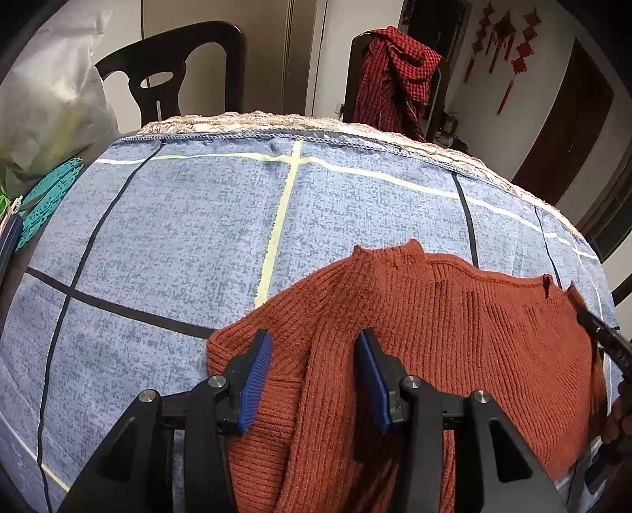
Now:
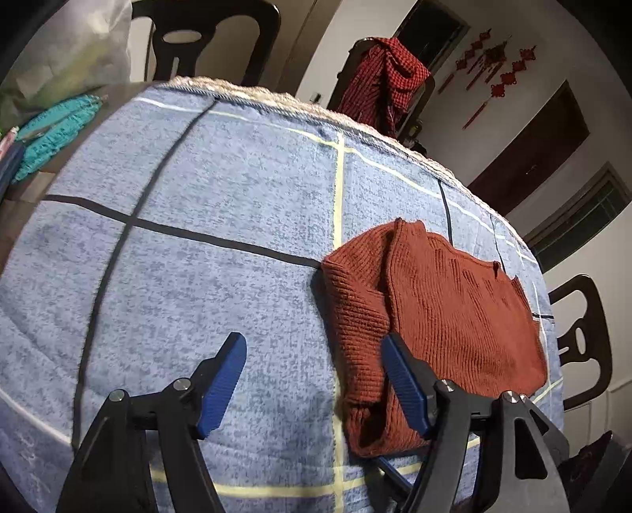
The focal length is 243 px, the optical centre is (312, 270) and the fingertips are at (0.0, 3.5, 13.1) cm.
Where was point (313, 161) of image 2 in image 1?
[254, 187]
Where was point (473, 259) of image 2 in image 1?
[511, 280]
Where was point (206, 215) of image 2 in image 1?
[121, 281]
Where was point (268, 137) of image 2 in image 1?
[200, 172]
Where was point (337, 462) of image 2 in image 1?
out of view
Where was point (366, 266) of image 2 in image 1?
[295, 333]
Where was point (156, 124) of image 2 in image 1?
[102, 186]
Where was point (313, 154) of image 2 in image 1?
[254, 178]
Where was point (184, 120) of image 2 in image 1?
[124, 176]
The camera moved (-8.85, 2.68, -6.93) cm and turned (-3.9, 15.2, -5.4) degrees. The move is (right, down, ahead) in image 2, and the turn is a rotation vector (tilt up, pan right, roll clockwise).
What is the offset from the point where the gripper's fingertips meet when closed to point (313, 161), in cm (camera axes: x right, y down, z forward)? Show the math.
Match in image 1: (254, 187)
Lens distortion: small
Without the rotation = (254, 187) rotated by (3.9, -15.2, 5.4) degrees = (187, 149)
Disparity in x = 187 - 313 = -126 px
Pixels from centre = 187 - 312 = -125 px
Depth = (focal length × move right - pixels from centre × move ahead) / disparity = (243 × (-8.85) - (-125) × (-6.93)) / (-126) = (-2150.55 - 866.25) / (-126) = -3016.8 / (-126) = 23.9 cm
Right of the camera ≈ 0.2 cm
Down from the camera ≈ -11.7 cm
From the fingertips = (right, down, depth) - fingertips = (0.2, -11.7, 23.9) - (0.0, 3.5, 13.1) = (0.2, -15.2, 10.8) cm
Between the fingers? no
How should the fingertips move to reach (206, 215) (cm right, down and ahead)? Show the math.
Match in image 1: (121, 281)
Lens distortion: too large to triangulate
Estimated depth ≈ 16.1 cm
Right of the camera ≈ -7.6 cm
Down from the camera ≈ -4.0 cm
From the fingertips = (right, down, depth) - fingertips = (-7.6, -4.0, 16.1) - (0.0, 3.5, 13.1) = (-7.6, -7.5, 3.0) cm
Between the fingers? no
